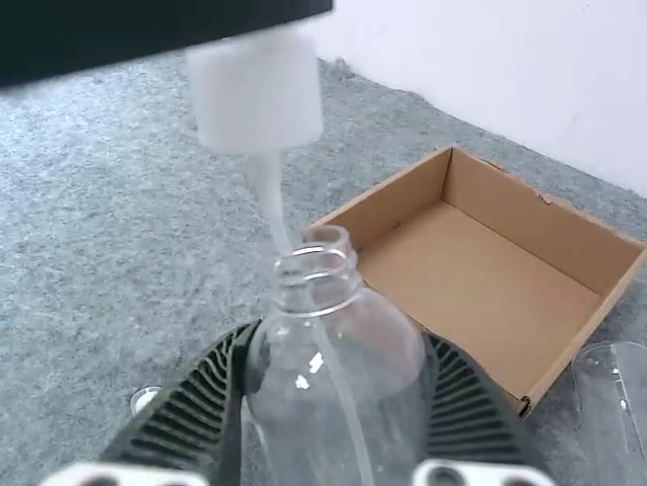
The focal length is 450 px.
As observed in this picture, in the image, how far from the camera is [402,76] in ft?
2.00

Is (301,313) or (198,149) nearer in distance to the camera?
(301,313)

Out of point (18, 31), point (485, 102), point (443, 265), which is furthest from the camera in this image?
point (485, 102)

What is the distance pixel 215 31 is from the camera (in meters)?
0.09

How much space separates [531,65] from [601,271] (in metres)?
0.26

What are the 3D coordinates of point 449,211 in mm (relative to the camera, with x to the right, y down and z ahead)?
(110, -31, 431)

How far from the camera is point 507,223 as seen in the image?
15.48 inches

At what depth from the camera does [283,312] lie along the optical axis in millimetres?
106

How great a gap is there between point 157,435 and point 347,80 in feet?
2.04

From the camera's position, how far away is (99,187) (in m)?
0.42

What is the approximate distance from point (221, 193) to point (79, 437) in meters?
0.24

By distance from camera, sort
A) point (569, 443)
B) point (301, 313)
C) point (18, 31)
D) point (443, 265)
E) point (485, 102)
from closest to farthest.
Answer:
1. point (18, 31)
2. point (301, 313)
3. point (569, 443)
4. point (443, 265)
5. point (485, 102)

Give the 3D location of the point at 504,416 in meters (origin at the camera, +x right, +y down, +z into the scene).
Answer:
(0.033, 0.033, 0.088)

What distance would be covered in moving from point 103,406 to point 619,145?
51.9 cm

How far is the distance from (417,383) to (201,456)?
0.158ft

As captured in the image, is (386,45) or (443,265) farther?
(386,45)

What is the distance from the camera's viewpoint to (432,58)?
56.4 cm

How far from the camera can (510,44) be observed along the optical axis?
0.50 metres

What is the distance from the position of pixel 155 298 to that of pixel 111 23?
282 millimetres

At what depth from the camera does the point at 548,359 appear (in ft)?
1.07

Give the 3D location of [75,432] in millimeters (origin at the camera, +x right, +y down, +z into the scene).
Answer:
(-147, 108, 261)

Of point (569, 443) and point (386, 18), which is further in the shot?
point (386, 18)

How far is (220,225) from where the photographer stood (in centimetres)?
40.2
